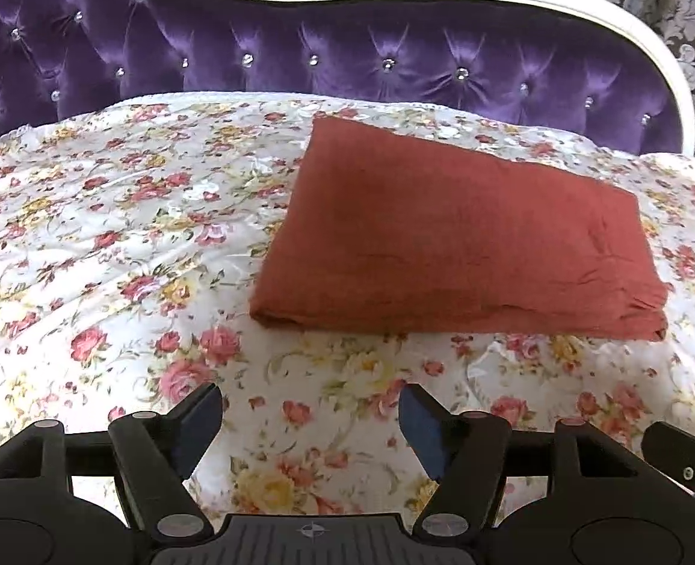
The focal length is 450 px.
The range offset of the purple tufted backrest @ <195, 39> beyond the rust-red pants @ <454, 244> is 0.241 meters.
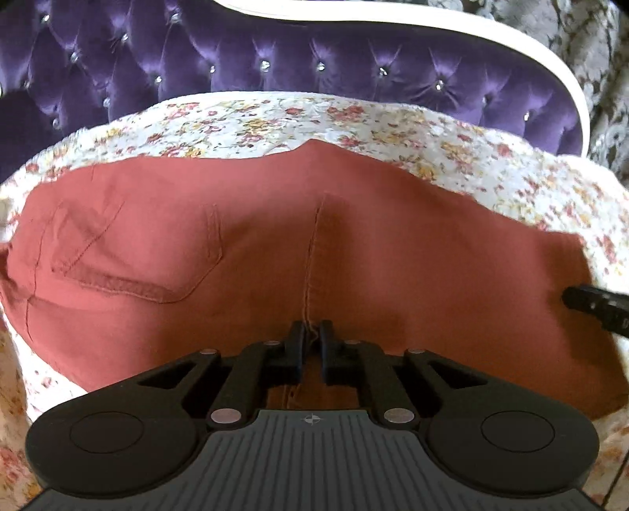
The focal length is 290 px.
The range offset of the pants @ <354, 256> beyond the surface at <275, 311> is 0.026 meters.
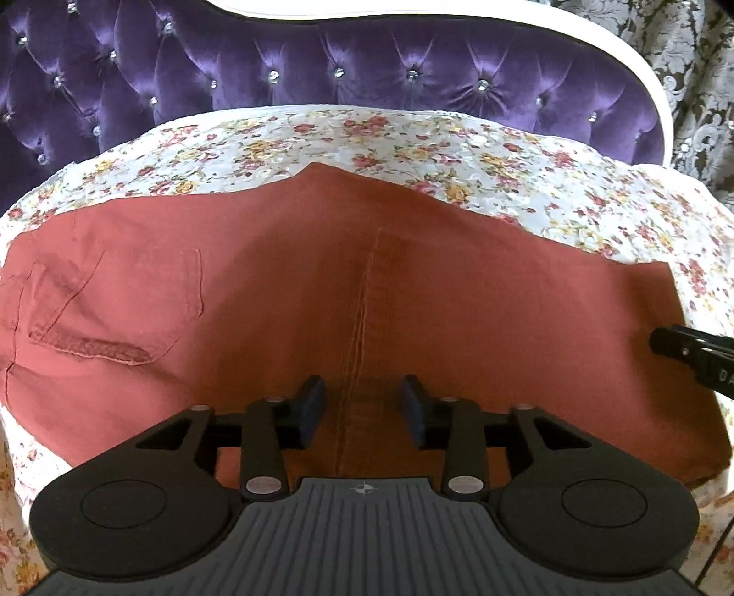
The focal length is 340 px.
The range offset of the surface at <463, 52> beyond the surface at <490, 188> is 0.061 meters.
